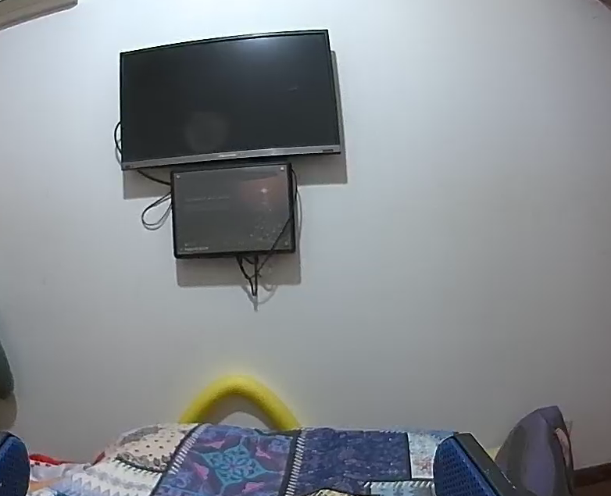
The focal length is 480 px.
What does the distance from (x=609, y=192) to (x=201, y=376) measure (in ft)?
5.46

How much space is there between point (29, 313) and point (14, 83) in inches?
36.59

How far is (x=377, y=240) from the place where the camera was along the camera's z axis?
62.14 inches

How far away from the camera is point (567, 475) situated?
133.1 cm

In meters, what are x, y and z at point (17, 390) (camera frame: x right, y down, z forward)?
(-1.099, 0.536, 1.560)

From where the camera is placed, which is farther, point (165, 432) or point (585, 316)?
point (585, 316)

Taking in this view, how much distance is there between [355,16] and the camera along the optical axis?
1588mm

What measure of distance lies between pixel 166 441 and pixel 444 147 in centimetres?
127.7

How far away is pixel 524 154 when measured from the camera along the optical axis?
1582 mm

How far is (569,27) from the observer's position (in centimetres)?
159.3

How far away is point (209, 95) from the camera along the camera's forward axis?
1511 mm

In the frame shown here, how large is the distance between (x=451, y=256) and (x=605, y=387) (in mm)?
853

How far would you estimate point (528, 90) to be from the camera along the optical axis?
1.59 metres

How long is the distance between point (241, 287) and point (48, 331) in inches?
29.21

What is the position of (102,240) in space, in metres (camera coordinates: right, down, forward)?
(-0.700, -0.035, 1.578)

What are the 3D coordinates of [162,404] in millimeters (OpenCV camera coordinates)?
(-494, 543, 1570)

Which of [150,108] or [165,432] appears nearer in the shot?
[165,432]

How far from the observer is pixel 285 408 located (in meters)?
1.57

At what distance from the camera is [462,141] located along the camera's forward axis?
158.3cm

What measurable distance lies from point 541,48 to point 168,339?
1763 millimetres

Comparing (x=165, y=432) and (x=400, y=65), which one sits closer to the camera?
(x=165, y=432)
